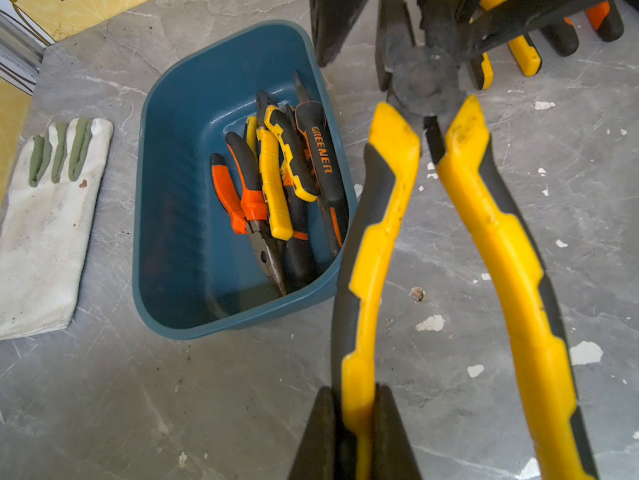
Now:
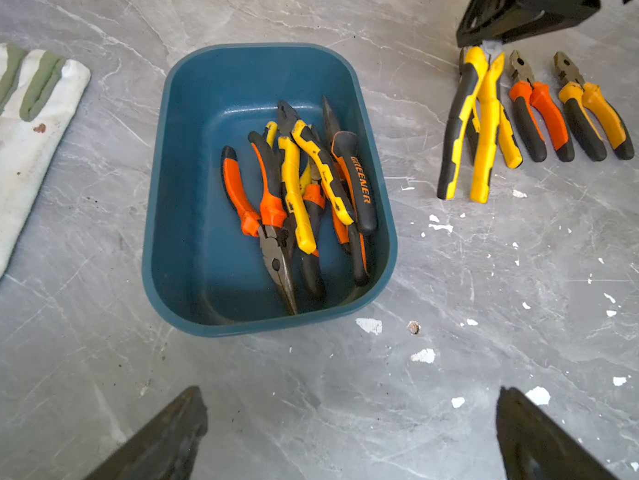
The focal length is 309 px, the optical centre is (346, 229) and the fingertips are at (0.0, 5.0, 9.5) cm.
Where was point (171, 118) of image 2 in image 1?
[151, 145]
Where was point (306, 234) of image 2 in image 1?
[279, 221]
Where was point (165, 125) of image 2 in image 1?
[143, 155]
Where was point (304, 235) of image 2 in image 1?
[276, 223]
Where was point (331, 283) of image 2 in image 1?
[323, 263]
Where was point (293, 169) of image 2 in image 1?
[269, 158]
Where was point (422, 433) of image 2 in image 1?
[434, 408]
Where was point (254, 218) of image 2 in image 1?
[241, 216]
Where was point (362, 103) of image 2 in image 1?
[316, 65]
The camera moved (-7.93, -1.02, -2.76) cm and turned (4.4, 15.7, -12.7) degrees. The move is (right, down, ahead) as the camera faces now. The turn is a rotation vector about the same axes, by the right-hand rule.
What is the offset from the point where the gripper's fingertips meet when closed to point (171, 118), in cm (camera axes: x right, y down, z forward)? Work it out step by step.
In image 1: (151, 145)
Lens distortion: small
Without the rotation = (151, 145) rotated by (-4.4, -15.7, 12.7) degrees = (41, 93)
Disparity in x = 41 − 171 = -130 px
Pixels from centre = 41 − 346 = -305 px
Depth = (focal length × move right − pixels from centre × move ahead) / disparity = (309 × (-7.93) − (-305) × (-2.76)) / (-130) = (-2450.37 − 841.8) / (-130) = -3292.17 / (-130) = 25.3 cm
Right of the camera ≈ -14.4 cm
Down from the camera ≈ -8.5 cm
Offset = (right, down, depth) − fingertips = (-14.4, -8.5, 25.3) − (0.0, 5.0, 9.5) = (-14.4, -13.5, 15.8) cm
Between the fingers? no
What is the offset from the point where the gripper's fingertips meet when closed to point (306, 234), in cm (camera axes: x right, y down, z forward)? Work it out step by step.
In image 1: (279, 221)
Lens distortion: small
Without the rotation = (279, 221) rotated by (-4.4, -15.7, 12.7) degrees = (184, 219)
Disparity in x = 184 − 306 = -122 px
Pixels from centre = 184 − 346 = -162 px
Depth = (focal length × move right − pixels from centre × move ahead) / disparity = (309 × (-7.93) − (-162) × (-2.76)) / (-122) = (-2450.37 − 447.12) / (-122) = -2897.49 / (-122) = 23.7 cm
Right of the camera = (x − centre x) × depth / focal length = (306 − 346) × 23.7 / 309 = -3.1 cm
Down from the camera = (y − centre y) × depth / focal length = (234 − 229) × 23.7 / 309 = 0.4 cm
Offset = (right, down, depth) − fingertips = (-3.1, 0.4, 23.7) − (0.0, 5.0, 9.5) = (-3.1, -4.6, 14.2) cm
Between the fingers? no
